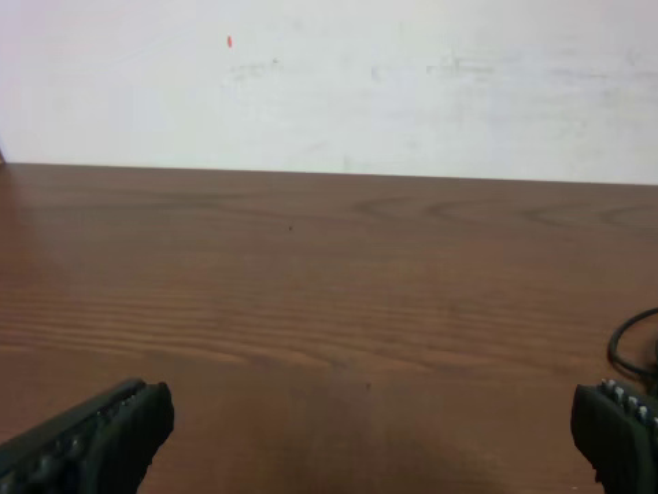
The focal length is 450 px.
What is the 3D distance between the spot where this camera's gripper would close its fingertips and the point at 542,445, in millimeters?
222

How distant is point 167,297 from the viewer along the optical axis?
0.408m

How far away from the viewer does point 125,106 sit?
0.625 m

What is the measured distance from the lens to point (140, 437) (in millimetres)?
85

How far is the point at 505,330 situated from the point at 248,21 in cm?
45.5

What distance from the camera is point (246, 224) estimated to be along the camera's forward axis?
51.3cm

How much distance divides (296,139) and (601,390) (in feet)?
1.848

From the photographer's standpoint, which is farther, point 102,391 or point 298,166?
point 298,166

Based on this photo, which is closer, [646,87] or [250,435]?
[250,435]

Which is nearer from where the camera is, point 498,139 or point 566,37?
point 566,37

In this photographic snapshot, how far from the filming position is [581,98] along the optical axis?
1.707ft

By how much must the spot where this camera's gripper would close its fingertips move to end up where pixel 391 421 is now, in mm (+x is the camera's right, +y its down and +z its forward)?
(31, 78, 187)

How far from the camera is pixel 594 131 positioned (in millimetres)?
538

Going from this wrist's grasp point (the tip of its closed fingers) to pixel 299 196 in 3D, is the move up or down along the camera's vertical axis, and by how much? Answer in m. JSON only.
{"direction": "up", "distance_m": 0.097}

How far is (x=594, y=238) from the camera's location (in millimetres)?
456

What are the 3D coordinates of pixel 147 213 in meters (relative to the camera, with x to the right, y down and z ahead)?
(-0.211, -0.040, 0.547)

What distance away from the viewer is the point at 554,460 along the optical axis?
25.0cm

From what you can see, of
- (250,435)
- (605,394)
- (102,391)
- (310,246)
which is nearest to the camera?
(605,394)

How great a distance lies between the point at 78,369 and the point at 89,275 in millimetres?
129

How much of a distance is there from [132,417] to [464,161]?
1.864 feet

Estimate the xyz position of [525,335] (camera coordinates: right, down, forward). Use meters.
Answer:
(0.156, 0.070, 0.338)

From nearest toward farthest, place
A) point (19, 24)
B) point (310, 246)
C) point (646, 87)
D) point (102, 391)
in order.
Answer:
point (102, 391) < point (310, 246) < point (646, 87) < point (19, 24)

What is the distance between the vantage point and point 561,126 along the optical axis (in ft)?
1.777

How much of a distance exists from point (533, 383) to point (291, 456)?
17.1cm

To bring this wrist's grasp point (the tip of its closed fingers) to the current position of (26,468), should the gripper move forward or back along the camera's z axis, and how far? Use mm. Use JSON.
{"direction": "back", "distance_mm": 31}

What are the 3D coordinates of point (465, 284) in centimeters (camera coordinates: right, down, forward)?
(12.5, 3.4, 39.7)

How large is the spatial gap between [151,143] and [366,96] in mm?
309
